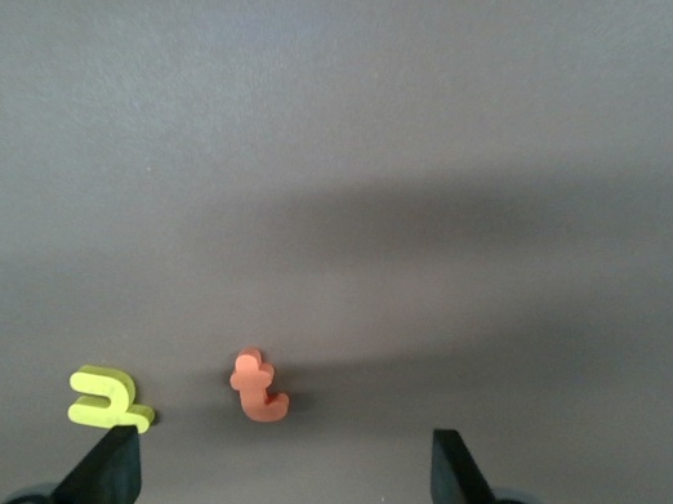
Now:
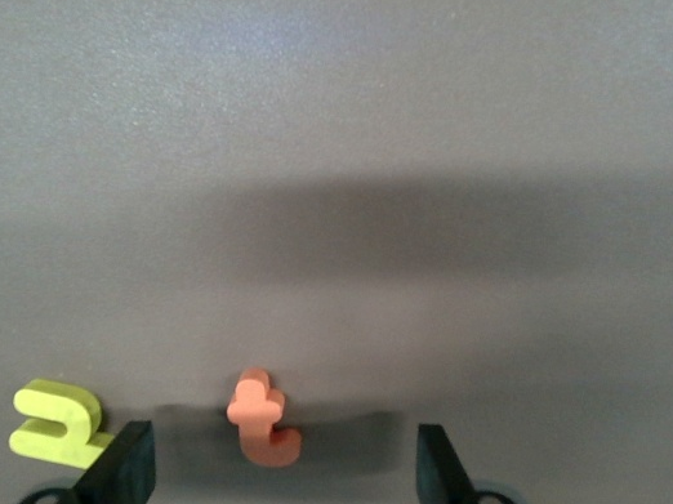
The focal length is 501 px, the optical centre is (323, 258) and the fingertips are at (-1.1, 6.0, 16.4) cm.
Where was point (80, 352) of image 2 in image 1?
[117, 342]
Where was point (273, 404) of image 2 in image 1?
[265, 373]
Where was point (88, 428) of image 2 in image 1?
[126, 400]
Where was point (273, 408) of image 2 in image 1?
[264, 376]
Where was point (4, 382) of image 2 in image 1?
[61, 369]
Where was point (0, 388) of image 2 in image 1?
[59, 374]
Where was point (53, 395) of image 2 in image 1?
[99, 376]
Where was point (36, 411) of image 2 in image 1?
[87, 389]
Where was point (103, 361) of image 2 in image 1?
[135, 348]
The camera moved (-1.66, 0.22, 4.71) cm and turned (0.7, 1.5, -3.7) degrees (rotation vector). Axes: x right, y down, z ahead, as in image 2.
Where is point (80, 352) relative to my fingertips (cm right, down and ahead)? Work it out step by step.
In image 1: (117, 342)
Lens distortion: small
With the camera's turn undone = (117, 342) rotated by (-0.7, -1.5, 3.7) degrees = (96, 335)
Shift in y = 335 - 352 = -17 px
Pixels from centre = 335 - 258 = 77 px
Depth = (focal length * move down - pixels from centre * move ahead) / shift = (501 * 0.22 - 77 * 4.71) / (-17) = (110.22 - 362.67) / (-17) = -252.45 / (-17) = 14.8 cm
Right of the camera = (x - centre x) * depth / focal length = (80 - 323) * 14.8 / 501 = -7.2 cm
Down from the camera = (y - centre y) * depth / focal length = (352 - 258) * 14.8 / 501 = 2.8 cm
From the fingertips = (right, down, depth) - fingertips = (-7.2, 2.8, 14.8) - (-1.1, 6.0, 16.4) = (-6.1, -3.2, -1.6) cm
Between the fingers? no
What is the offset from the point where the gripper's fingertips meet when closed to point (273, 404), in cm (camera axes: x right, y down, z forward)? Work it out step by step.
In image 1: (265, 373)
Lens distortion: small
With the camera's turn undone = (265, 373) rotated by (-0.7, -1.5, 3.7) degrees = (244, 375)
Shift in x = 244 - 273 = -29 px
Pixels from centre = 244 - 323 = -79 px
Depth = (focal length * move right - pixels from centre * move ahead) / shift = (501 * (-1.66) - (-79) * 4.71) / (-29) = (-831.66 - (-372.09)) / (-29) = -459.57 / (-29) = 15.8 cm
Right of the camera = (x - centre x) * depth / focal length = (273 - 323) * 15.8 / 501 = -1.6 cm
Down from the camera = (y - centre y) * depth / focal length = (404 - 258) * 15.8 / 501 = 4.6 cm
From the fingertips = (right, down, depth) - fingertips = (-1.6, 4.6, 15.8) - (-1.1, 6.0, 16.4) = (-0.5, -1.4, -0.6) cm
Between the fingers? maybe
